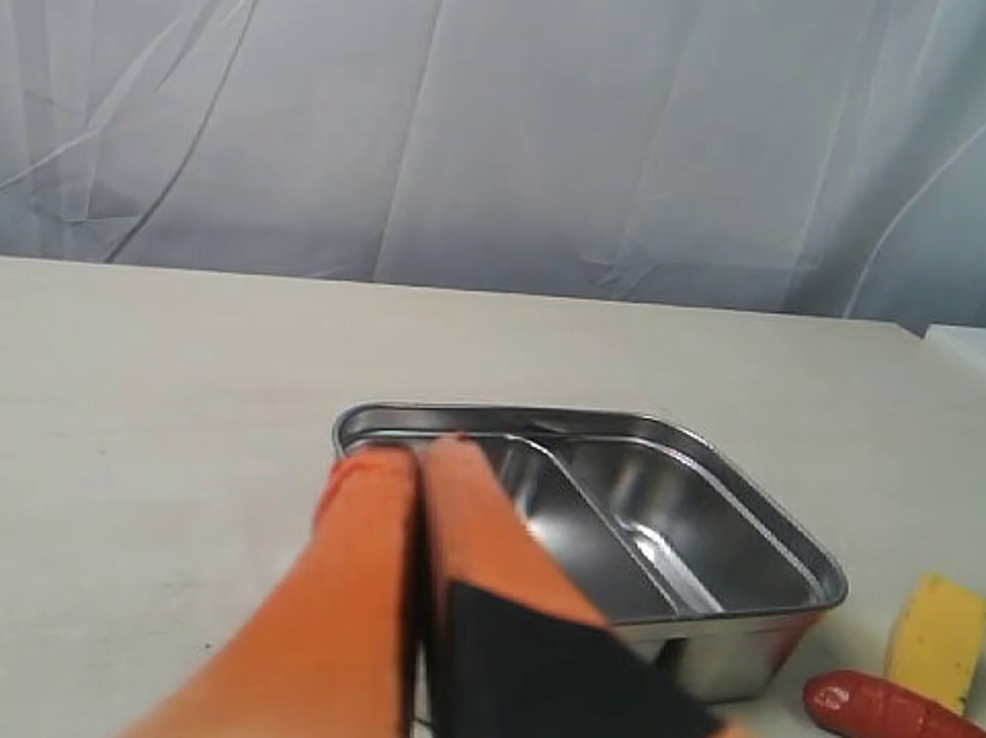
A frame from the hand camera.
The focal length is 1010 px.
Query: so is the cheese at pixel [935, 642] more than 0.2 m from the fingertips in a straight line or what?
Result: yep
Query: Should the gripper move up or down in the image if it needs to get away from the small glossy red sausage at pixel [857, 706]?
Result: up
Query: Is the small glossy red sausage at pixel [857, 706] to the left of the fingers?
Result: nope
